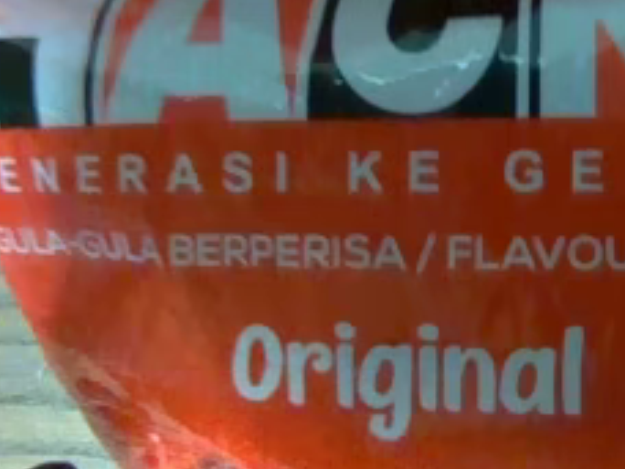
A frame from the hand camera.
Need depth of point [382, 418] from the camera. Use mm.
Close to 76mm.

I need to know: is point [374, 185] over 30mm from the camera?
yes

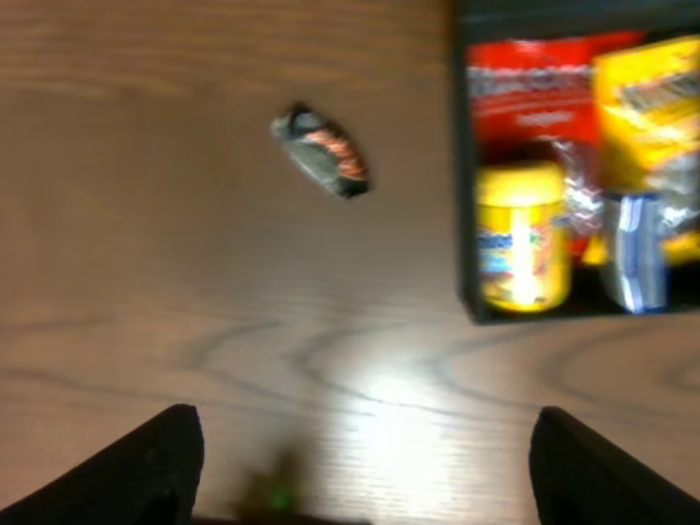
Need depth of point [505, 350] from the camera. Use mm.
Close to 382mm.

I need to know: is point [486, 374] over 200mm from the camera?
yes

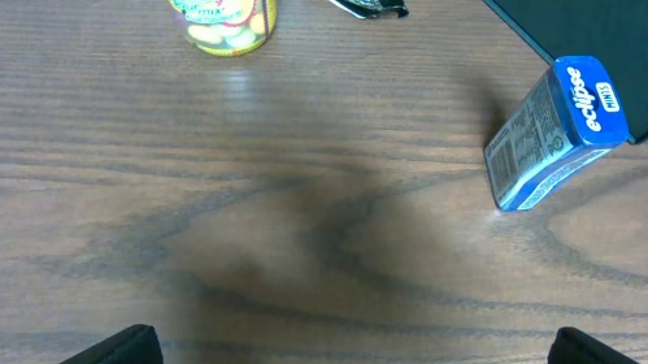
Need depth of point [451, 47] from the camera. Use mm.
Close to 259mm.

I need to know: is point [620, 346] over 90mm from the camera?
yes

